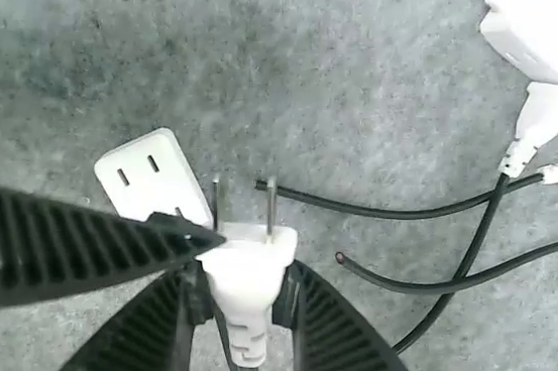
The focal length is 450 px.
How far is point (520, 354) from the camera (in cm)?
23.4
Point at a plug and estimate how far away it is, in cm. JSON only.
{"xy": [246, 266], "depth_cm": 10.8}
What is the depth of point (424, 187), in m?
0.201
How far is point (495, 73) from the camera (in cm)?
19.0
